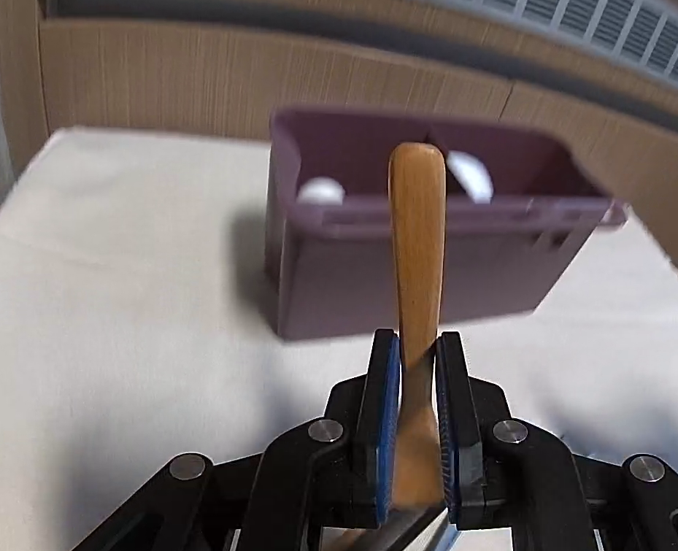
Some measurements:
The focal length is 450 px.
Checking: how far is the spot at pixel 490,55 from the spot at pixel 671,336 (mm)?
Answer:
291
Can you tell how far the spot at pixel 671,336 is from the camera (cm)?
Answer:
29.6
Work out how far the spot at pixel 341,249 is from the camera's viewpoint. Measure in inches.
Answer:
7.6
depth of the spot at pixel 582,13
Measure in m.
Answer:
0.296
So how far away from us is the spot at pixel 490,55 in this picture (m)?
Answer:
0.338
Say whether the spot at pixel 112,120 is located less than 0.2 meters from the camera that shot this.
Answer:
no
